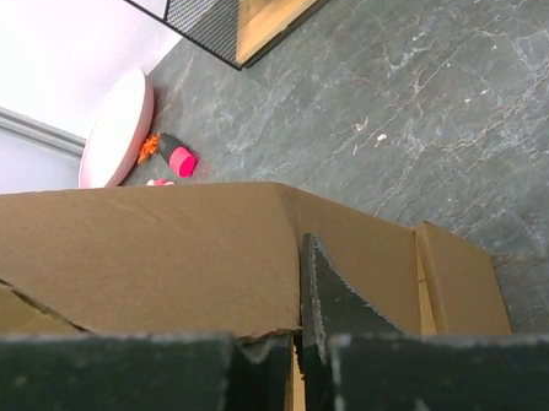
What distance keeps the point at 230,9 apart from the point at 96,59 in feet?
0.921

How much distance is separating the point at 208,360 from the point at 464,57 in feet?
0.971

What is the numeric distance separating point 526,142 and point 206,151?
1.116ft

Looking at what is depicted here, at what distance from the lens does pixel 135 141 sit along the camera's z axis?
629 millimetres

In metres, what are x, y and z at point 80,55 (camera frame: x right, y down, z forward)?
(-0.298, -0.231, 0.745)

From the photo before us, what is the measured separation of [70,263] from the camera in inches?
3.55

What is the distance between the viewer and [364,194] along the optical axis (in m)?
0.316

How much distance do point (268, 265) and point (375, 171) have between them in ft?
0.719

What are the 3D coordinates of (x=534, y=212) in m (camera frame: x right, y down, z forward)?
(0.126, 0.004, 0.224)

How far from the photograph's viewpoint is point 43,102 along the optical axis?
83.8 cm

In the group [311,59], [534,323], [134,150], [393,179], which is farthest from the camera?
[134,150]

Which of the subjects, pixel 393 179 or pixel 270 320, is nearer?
pixel 270 320

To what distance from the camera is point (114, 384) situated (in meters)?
0.033

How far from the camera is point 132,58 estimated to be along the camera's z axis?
750 millimetres

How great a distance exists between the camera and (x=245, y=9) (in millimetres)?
512

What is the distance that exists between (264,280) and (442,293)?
0.113 m

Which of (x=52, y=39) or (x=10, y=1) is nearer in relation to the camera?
(x=10, y=1)

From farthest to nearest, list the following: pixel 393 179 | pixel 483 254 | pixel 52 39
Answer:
1. pixel 52 39
2. pixel 393 179
3. pixel 483 254

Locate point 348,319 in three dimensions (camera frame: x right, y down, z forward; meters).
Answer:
(0.013, 0.020, 0.084)

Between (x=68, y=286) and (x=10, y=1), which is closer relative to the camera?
(x=68, y=286)

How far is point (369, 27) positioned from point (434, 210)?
17.2cm

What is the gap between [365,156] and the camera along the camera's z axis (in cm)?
32.5

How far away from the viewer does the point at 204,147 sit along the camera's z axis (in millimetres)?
518
